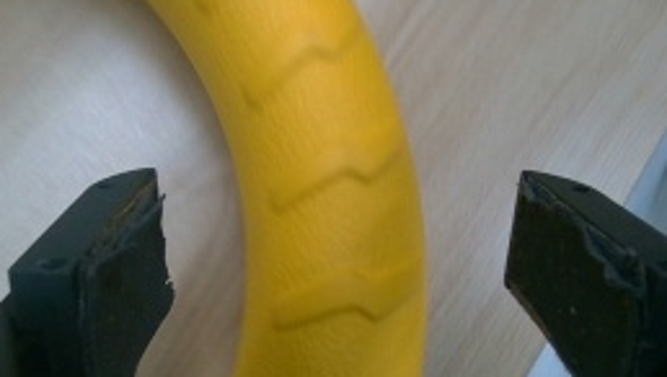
- Find the distance between point (489, 1) and the camera.
- about 7.4 inches
- what depth is point (11, 179) at
- about 5.5 inches
- What is the Euclidean distance between point (91, 73) and point (221, 194)?
- about 1.9 inches
- the depth at point (179, 202)?
- about 5.8 inches
- Can you tell me whether point (91, 73) or point (619, 189) is closer to the camera?
- point (91, 73)
- Estimate the distance between the camera and point (221, 194).
- about 6.0 inches
- distance camera point (68, 94)
- about 5.8 inches
- Taking depth into account, what's the distance between point (179, 202) and point (68, 94)?
- about 1.6 inches
